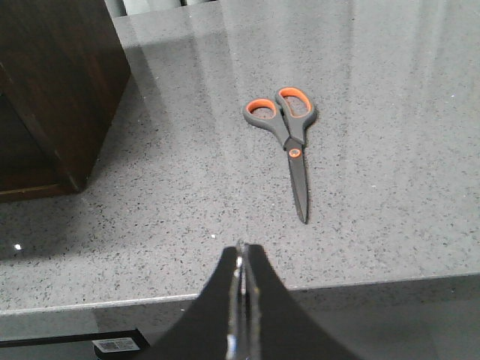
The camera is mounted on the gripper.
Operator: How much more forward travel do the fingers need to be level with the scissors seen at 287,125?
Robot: approx. 285 millimeters
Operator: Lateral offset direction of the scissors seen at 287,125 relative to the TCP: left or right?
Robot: right
